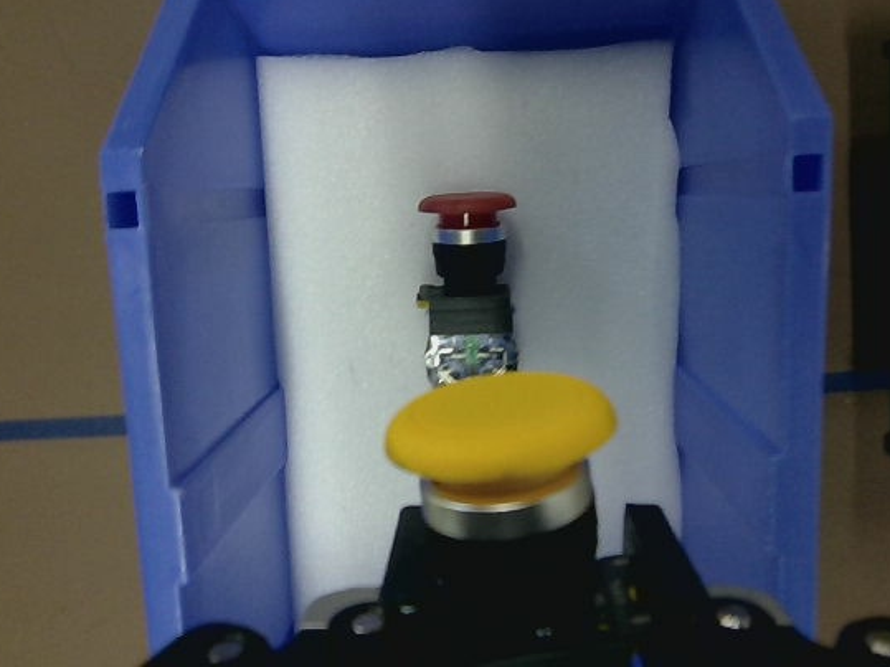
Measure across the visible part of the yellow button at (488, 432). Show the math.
Physical size: about 4.0 cm
Edges: (387, 441), (614, 421)
Size in pixels = sqrt((614 - 387)^2 + (441 - 421)^2) = 228 px
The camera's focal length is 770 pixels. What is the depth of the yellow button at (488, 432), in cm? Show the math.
Depth = focal length * physical size / size in pixels = 770 * 4.0 / 228 = 13.5 cm
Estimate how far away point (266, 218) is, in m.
0.326
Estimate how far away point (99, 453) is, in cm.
36.2
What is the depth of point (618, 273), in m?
0.330
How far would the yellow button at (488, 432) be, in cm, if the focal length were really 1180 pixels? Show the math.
Depth = focal length * physical size / size in pixels = 1180 * 4.0 / 228 = 20.7 cm
